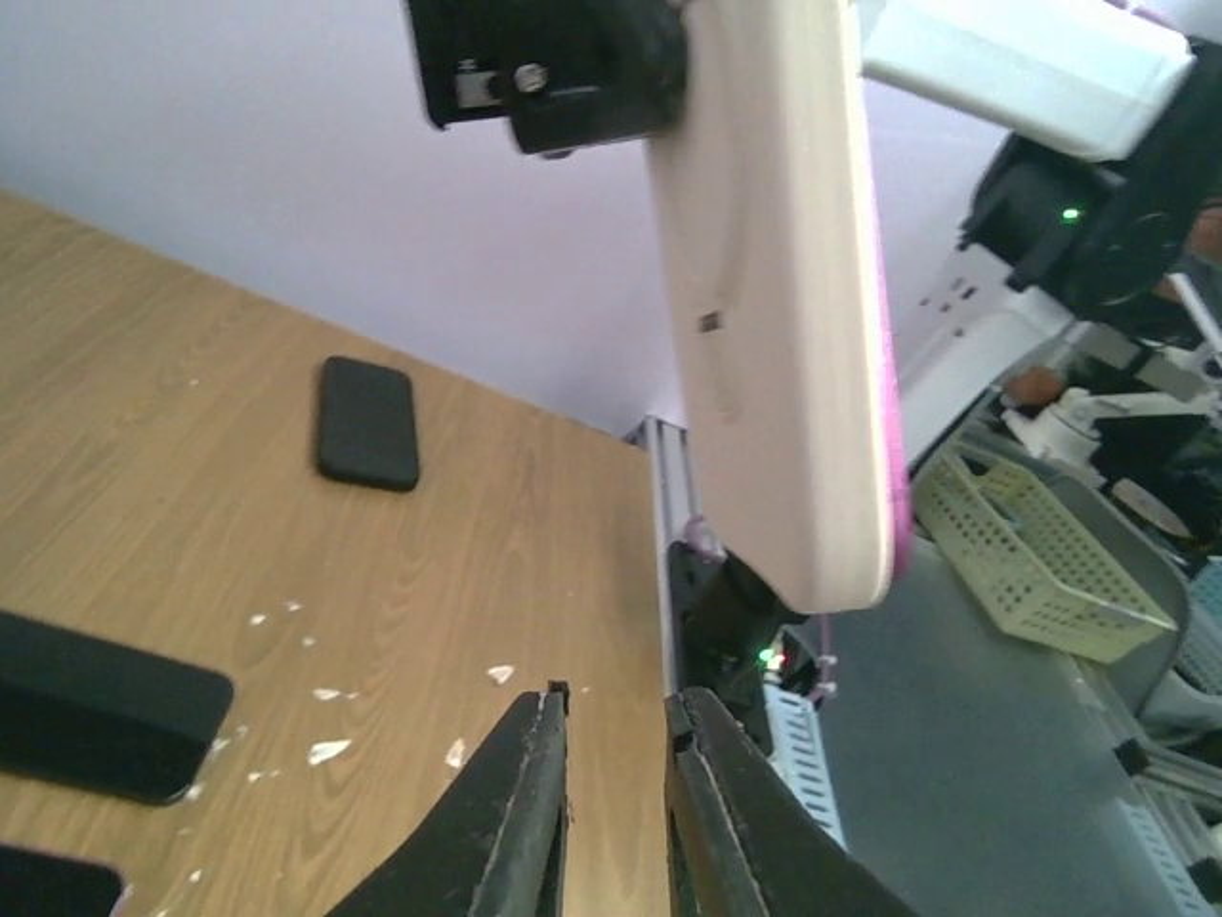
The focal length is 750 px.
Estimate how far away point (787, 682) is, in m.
0.60
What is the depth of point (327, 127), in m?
0.66
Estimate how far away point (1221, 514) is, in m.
2.92
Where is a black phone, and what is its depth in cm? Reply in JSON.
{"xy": [367, 402], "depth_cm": 61.5}
